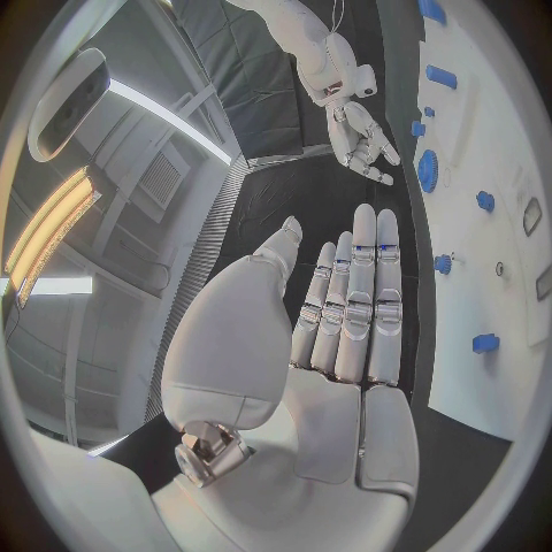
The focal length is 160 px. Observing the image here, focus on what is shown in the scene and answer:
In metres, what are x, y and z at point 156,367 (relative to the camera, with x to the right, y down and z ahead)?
(-1.135, 0.672, 1.108)

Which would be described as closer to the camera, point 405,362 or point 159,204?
point 405,362

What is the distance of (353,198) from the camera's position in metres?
0.779

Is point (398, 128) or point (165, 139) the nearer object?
point (398, 128)

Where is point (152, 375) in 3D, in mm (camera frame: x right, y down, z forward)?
(-1220, 759, 1107)

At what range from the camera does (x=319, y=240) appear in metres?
0.813

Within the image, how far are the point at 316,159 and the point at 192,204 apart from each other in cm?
146.1

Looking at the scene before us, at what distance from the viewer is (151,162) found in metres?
1.223

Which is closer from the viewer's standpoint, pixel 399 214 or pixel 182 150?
pixel 399 214

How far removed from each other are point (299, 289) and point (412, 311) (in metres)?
0.531

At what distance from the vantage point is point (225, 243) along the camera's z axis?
1214 millimetres

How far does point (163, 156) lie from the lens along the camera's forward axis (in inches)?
52.44

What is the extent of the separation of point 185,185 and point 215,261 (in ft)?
3.681

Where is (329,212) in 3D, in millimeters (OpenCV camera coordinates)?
(286, -296, 833)

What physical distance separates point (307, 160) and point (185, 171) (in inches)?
61.20

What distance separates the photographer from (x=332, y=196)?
851 millimetres

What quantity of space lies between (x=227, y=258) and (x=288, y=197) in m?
0.574

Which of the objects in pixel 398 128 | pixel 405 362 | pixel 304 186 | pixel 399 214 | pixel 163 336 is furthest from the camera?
pixel 163 336

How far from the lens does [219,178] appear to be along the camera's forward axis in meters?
1.777

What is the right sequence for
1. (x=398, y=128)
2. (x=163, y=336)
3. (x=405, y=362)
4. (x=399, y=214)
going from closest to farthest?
(x=398, y=128) → (x=405, y=362) → (x=399, y=214) → (x=163, y=336)

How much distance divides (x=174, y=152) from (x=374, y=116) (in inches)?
81.34

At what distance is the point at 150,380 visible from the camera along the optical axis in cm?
108.7

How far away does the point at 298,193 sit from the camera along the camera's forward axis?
99.4 cm
